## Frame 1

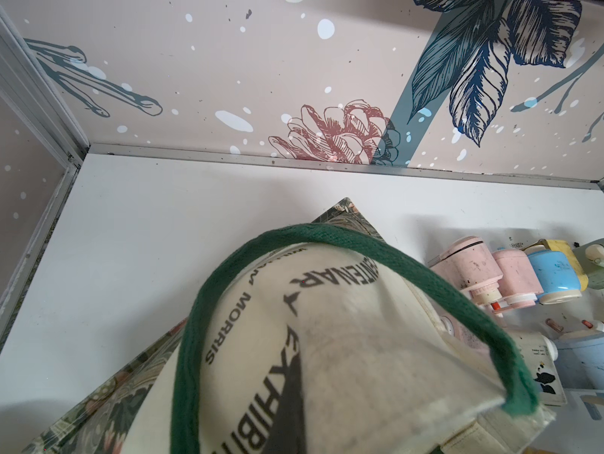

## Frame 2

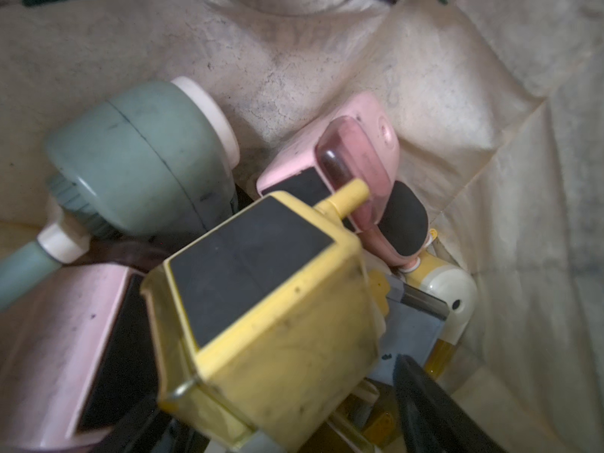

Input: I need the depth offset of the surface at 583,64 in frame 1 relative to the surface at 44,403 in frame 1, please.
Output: about 127 millimetres
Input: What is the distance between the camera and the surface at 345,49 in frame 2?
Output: about 142 millimetres
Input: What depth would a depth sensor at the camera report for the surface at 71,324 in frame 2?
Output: about 82 millimetres
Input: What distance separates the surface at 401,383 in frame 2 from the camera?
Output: about 91 millimetres
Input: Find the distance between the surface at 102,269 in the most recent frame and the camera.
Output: about 89 millimetres
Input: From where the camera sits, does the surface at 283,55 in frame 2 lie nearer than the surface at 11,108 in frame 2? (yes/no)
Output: no
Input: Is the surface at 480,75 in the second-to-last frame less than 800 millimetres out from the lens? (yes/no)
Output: yes
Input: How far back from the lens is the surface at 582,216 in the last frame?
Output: about 80 millimetres
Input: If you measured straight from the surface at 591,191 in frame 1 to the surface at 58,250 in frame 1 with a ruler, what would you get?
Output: about 1071 millimetres
